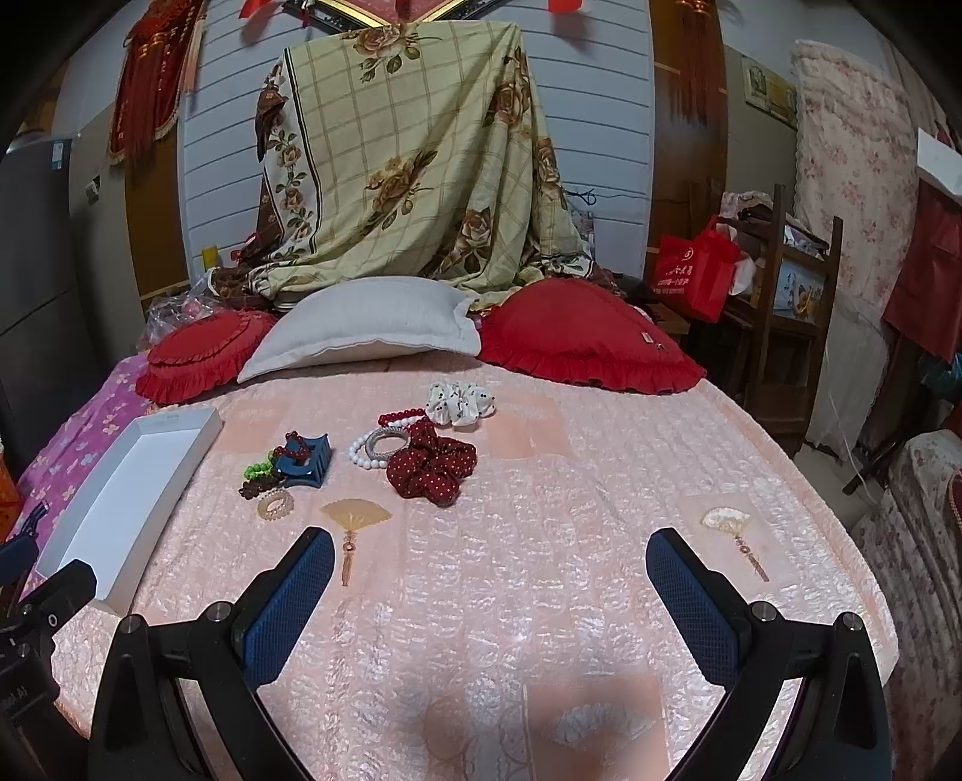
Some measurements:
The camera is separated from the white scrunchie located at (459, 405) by 448 mm.
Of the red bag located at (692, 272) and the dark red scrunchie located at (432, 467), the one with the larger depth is the red bag.
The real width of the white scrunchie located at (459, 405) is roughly 87 mm.
